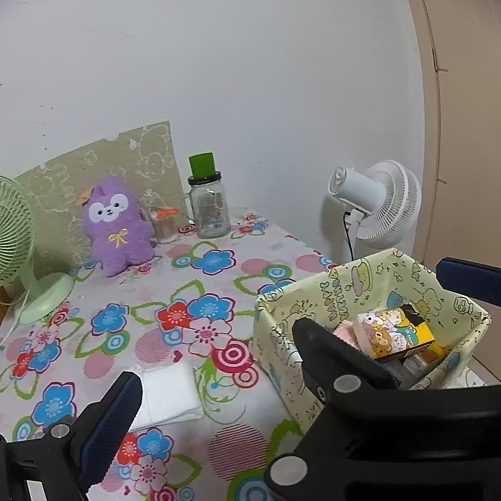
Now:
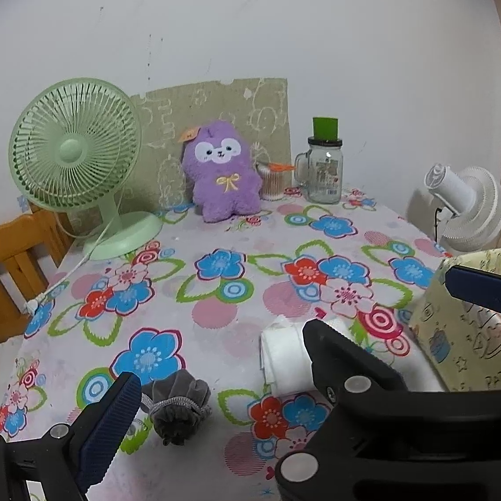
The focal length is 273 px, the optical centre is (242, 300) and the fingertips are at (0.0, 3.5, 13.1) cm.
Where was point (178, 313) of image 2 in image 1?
[75, 367]
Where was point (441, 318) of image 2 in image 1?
[268, 353]
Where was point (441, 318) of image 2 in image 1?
[267, 352]
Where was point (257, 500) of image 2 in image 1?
out of view
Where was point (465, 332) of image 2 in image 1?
[282, 367]
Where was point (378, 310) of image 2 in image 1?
[232, 344]
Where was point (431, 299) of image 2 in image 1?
[258, 335]
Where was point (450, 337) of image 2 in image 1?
[277, 371]
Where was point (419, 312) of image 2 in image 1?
[256, 346]
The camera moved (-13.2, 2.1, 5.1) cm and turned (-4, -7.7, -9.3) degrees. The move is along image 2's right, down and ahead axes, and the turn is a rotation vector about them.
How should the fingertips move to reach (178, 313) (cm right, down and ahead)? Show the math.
Match in image 1: (75, 367)
Lens distortion: too large to triangulate
Depth ≈ 32.1 cm
Right of the camera ≈ -7.7 cm
Down from the camera ≈ 1.6 cm
Offset = (right, down, depth) - fingertips = (-7.7, 1.6, 32.1) - (0.0, 3.5, 13.1) = (-7.7, -1.9, 19.0) cm
Is that point where the fingertips would close? no
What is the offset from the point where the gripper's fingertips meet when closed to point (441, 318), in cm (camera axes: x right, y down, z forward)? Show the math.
Match in image 1: (268, 353)
Lens distortion: too large to triangulate
Depth ≈ 20.1 cm
Right of the camera ≈ 18.3 cm
Down from the camera ≈ 1.7 cm
Offset = (right, down, depth) - fingertips = (18.3, 1.7, 20.1) - (0.0, 3.5, 13.1) = (18.3, -1.8, 7.0) cm
Is that point where the fingertips would close? no
